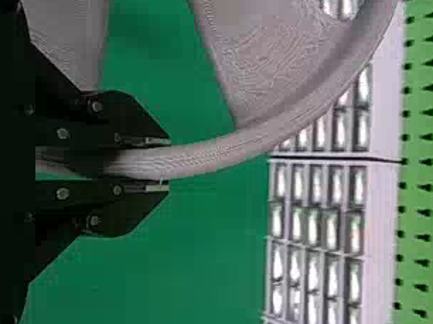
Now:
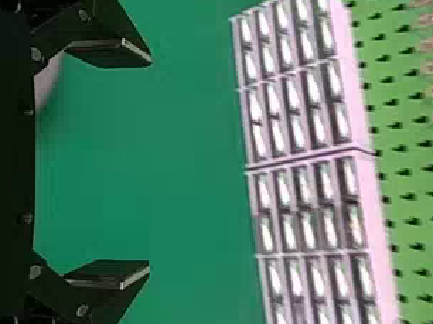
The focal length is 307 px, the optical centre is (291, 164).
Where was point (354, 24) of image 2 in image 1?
[408, 19]
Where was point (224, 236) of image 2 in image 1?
[236, 216]
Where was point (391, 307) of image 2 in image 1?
[380, 312]
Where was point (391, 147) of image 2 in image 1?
[418, 158]
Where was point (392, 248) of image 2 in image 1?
[397, 257]
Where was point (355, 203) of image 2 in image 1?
[360, 212]
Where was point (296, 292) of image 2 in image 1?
[293, 278]
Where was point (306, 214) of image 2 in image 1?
[314, 211]
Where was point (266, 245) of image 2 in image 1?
[275, 230]
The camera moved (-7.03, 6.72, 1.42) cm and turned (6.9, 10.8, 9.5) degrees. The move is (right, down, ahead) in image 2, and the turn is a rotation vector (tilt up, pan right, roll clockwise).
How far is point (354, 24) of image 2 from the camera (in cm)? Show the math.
In image 1: (408, 19)
Lens distortion: small
Corrected for the turn = (408, 19) rotated by (-6.9, -10.8, -9.5) degrees = (322, 56)
Disparity in x = 322 - 354 = -32 px
Pixels from centre = 322 - 291 = 31 px
Depth = (focal length * move right - pixels from centre * move ahead) / disparity = (307 * (-7.03) - 31 * 1.42) / (-32) = (-2158.21 - 44.02) / (-32) = -2202.23 / (-32) = 68.8 cm
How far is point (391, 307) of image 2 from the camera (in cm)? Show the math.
In image 1: (380, 312)
Lens distortion: small
Corrected for the turn = (380, 312) rotated by (-6.9, -10.8, -9.5) degrees = (350, 340)
Disparity in x = 350 - 391 = -41 px
Pixels from centre = 350 - 291 = 59 px
Depth = (focal length * move right - pixels from centre * move ahead) / disparity = (307 * (-7.03) - 59 * 1.42) / (-41) = (-2158.21 - 83.78) / (-41) = -2241.99 / (-41) = 54.7 cm
